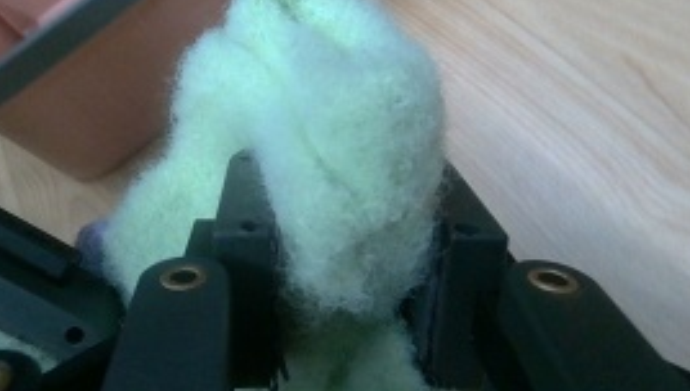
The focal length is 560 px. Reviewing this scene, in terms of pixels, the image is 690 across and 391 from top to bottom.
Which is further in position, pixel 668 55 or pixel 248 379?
pixel 668 55

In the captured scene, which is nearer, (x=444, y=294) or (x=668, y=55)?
(x=444, y=294)

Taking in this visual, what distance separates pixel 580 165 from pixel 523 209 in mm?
26

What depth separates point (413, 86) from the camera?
7.2 cm

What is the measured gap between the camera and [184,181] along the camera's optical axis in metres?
0.09

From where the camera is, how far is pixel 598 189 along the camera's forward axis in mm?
207

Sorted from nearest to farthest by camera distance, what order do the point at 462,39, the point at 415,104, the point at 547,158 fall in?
the point at 415,104
the point at 547,158
the point at 462,39

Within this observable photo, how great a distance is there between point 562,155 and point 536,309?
0.530 feet

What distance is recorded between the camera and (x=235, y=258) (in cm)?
7.4

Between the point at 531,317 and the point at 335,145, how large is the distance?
0.03m

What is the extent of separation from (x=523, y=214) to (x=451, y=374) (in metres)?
0.14

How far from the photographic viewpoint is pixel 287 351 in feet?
0.27

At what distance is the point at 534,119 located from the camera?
0.743ft

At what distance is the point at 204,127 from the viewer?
0.09m

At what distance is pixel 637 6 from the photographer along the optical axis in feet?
0.78

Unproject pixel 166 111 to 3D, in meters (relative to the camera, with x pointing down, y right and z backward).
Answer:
(-0.042, -0.090, -0.271)

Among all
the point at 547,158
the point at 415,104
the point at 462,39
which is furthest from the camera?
the point at 462,39

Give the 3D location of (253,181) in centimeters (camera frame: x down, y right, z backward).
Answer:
(-0.2, -1.4, -8.2)

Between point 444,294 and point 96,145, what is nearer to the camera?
point 444,294

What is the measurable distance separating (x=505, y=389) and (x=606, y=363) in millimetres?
16

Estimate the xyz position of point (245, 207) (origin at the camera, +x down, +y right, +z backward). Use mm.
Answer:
(2, -14, -77)

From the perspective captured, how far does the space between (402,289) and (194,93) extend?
0.142 feet

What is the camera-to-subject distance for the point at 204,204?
3.48 inches
